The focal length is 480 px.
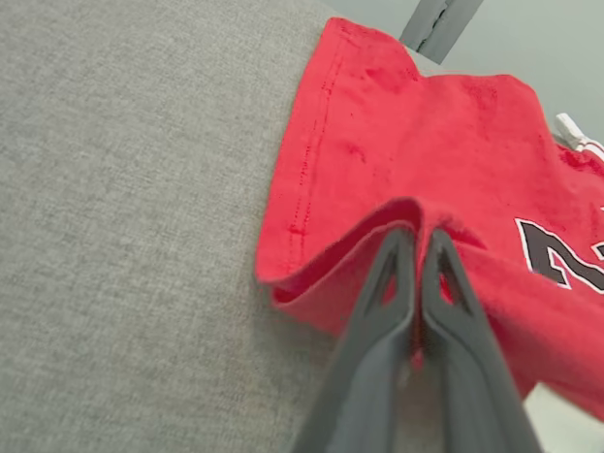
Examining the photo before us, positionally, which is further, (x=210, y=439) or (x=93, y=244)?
(x=93, y=244)

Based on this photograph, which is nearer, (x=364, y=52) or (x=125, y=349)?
(x=125, y=349)

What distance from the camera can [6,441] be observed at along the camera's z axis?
0.13m

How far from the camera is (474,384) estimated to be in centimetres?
6.6

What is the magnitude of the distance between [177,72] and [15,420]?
15.7cm

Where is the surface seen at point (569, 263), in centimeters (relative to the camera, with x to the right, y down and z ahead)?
(15.4, 2.1, 24.9)

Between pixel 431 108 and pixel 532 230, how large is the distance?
10.0 cm

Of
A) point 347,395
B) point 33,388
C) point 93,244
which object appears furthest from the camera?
point 93,244

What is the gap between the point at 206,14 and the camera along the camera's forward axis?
0.913ft

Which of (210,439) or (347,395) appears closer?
(347,395)

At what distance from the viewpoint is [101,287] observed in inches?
6.26

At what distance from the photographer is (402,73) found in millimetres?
301

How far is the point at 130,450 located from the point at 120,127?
0.12 m

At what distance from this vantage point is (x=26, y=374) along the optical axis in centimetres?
14.0

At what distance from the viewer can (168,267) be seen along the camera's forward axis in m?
0.17

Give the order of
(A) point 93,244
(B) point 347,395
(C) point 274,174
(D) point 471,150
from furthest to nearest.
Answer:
1. (D) point 471,150
2. (C) point 274,174
3. (A) point 93,244
4. (B) point 347,395

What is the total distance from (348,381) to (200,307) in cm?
10.5

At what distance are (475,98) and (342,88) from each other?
9.9 centimetres

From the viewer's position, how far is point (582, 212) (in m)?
0.28

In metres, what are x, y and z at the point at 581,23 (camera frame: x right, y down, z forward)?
(0.404, -0.299, 0.615)

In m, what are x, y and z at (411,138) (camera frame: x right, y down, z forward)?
(0.064, -0.052, 0.268)

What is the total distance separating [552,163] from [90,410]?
27.9 centimetres

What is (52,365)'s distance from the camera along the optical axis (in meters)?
0.14
